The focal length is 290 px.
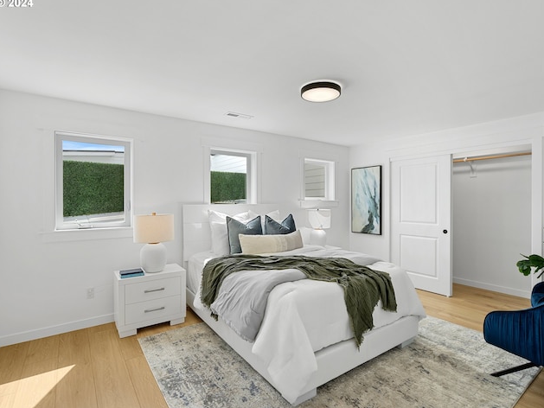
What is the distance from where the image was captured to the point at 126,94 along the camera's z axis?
9.64ft

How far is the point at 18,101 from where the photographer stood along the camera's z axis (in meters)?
2.84

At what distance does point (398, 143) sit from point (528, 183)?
5.98 feet

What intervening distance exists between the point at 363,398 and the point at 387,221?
3.44 metres

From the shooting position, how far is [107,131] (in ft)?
10.8

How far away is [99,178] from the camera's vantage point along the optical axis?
3.33 meters

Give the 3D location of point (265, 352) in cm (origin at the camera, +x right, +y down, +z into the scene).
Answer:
(-4, 99, 196)

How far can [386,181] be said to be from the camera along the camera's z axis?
5016mm

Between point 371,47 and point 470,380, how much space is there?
2.56m

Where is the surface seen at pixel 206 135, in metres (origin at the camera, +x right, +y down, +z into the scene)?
(-0.90, -0.94, 3.98)

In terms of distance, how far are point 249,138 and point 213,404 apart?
3.38 m

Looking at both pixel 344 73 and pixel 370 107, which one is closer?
pixel 344 73

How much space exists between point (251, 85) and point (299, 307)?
78.0 inches

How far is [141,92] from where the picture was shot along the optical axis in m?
2.90

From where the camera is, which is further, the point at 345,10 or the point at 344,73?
the point at 344,73

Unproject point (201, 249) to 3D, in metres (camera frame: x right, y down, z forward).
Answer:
(-0.92, 0.60, 3.83)

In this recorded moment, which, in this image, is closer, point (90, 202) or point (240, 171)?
point (90, 202)

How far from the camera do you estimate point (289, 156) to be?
191 inches

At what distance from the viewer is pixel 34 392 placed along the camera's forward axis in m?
2.09

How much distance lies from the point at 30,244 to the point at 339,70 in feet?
11.0

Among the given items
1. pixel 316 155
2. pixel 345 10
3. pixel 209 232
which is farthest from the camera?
pixel 316 155

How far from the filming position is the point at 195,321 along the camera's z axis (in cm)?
329

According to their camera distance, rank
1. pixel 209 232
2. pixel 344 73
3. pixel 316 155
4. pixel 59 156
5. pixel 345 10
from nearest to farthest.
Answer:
pixel 345 10, pixel 344 73, pixel 59 156, pixel 209 232, pixel 316 155
